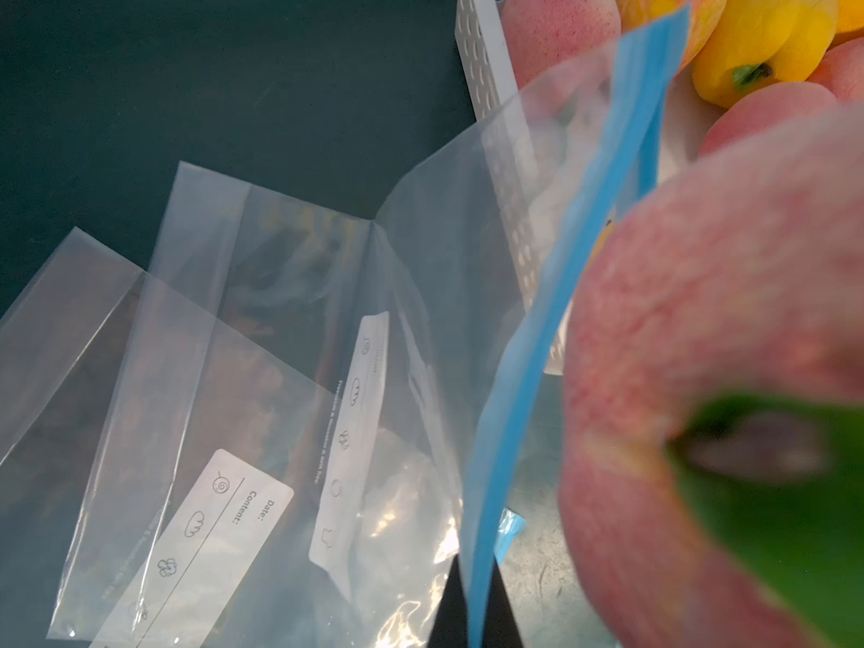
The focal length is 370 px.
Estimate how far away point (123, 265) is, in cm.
21.5
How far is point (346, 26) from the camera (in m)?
0.24
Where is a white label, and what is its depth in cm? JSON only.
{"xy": [216, 533], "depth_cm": 21.1}
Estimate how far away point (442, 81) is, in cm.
24.9
